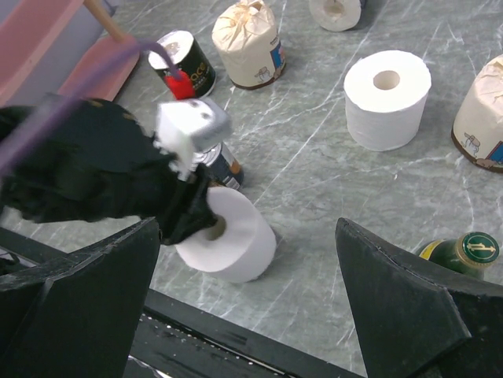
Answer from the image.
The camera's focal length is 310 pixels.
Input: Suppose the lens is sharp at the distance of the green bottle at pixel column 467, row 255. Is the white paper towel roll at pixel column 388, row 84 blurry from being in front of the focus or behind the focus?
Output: Behind the focus.
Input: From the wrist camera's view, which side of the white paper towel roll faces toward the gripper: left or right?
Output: Left.
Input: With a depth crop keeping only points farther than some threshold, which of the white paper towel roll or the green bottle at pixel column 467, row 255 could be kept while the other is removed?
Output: The white paper towel roll.
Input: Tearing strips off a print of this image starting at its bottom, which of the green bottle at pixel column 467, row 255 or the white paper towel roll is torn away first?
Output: The green bottle.
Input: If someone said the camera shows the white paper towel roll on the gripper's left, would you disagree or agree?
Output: Disagree.
